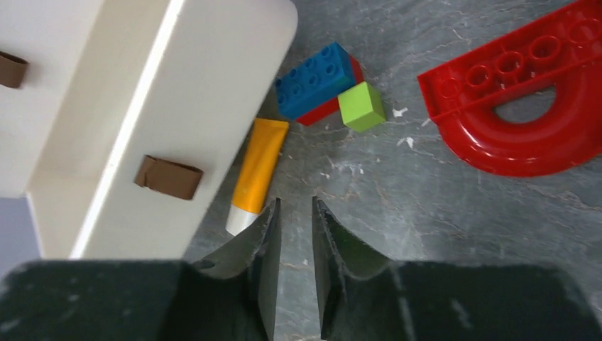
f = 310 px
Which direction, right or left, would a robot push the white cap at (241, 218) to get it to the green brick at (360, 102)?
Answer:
Right.
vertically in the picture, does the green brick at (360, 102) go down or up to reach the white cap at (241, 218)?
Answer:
Down.
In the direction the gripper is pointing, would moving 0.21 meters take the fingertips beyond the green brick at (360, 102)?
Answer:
Yes.
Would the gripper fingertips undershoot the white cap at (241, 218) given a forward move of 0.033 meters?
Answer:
Yes.
